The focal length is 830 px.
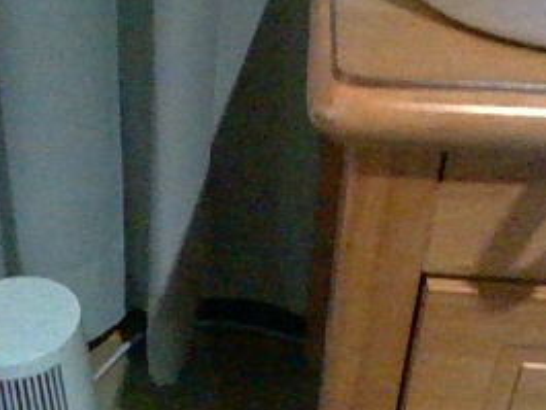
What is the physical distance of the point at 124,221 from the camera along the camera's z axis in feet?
2.630

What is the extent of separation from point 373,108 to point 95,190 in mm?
479

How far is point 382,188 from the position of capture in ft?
1.092

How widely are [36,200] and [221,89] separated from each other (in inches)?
7.68

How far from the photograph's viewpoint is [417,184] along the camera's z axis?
330 mm

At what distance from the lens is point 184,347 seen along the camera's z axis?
81.3 cm

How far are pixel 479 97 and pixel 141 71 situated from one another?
0.476 meters

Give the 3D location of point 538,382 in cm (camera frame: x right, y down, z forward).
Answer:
(12.4, 8.3, 38.8)

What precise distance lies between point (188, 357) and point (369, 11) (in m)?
0.605

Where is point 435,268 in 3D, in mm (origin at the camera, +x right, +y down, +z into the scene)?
(70, 28, 360)

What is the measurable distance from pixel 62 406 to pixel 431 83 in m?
0.484

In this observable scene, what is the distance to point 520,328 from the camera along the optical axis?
14.53 inches

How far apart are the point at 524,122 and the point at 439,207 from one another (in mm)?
52

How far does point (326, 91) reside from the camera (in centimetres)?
31.5

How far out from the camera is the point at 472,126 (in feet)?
1.004

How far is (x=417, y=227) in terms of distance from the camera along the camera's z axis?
1.120 ft

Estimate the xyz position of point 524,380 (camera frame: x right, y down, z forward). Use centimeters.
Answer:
(11.8, 8.2, 38.8)

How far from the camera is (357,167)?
1.082ft
